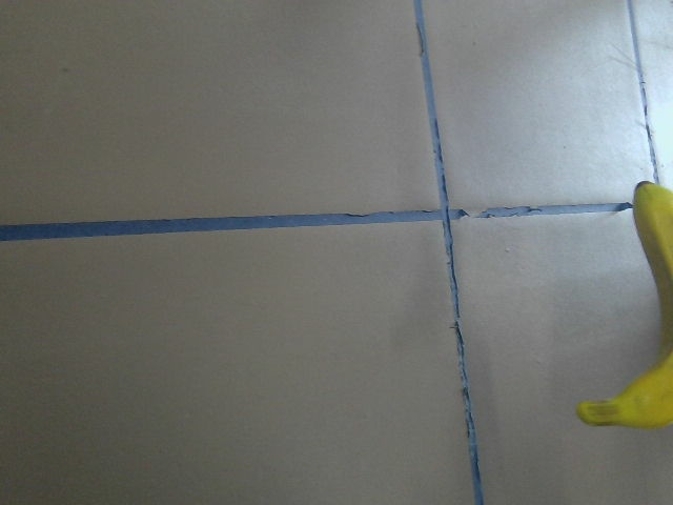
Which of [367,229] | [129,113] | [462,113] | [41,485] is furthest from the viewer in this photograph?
[462,113]

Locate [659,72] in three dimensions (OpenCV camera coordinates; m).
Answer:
(0.475, -0.270, 0.715)

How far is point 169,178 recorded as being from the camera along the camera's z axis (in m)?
0.358

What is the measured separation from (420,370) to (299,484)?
0.144m

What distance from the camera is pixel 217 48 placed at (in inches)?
15.24

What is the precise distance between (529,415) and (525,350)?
0.216 feet

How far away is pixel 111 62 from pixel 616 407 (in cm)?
42.5

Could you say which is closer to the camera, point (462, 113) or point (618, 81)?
point (462, 113)

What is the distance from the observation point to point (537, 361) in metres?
0.524

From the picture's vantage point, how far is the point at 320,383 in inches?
15.65

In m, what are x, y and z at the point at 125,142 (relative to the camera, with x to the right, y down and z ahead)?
(-0.149, -0.080, 0.346)

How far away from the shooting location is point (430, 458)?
0.441m

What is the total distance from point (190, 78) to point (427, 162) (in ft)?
0.757

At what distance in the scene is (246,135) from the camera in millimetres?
391

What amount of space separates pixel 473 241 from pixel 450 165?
0.264 feet

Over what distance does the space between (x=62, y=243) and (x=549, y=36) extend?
581 millimetres

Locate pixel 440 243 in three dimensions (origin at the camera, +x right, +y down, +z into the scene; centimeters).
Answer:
(10.0, -1.1, 47.6)

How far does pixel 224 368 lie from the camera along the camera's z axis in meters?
0.361

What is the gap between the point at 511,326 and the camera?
20.11 inches

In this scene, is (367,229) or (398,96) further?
(398,96)

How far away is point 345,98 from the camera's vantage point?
0.441 m

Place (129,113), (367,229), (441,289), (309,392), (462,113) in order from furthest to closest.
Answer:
(462,113)
(441,289)
(367,229)
(309,392)
(129,113)

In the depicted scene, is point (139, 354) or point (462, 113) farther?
point (462, 113)
